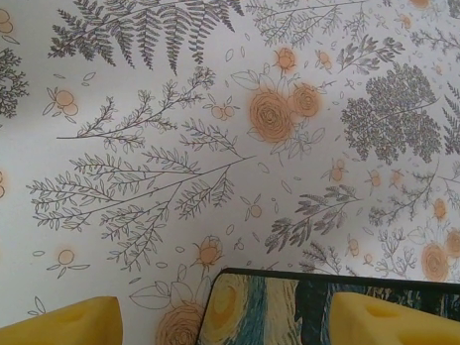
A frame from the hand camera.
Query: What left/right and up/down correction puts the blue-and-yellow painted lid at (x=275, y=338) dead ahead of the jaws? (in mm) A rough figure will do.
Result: right 24, then down 77
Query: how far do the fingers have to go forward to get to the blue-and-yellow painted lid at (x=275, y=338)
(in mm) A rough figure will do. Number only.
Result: 58
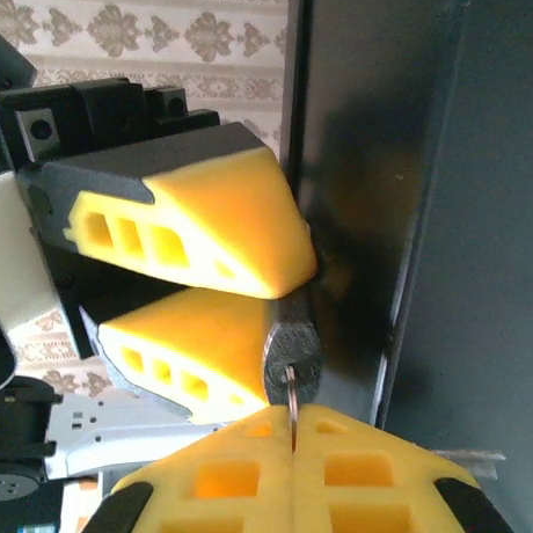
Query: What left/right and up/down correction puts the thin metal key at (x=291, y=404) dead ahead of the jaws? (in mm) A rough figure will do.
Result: left 0, then up 8
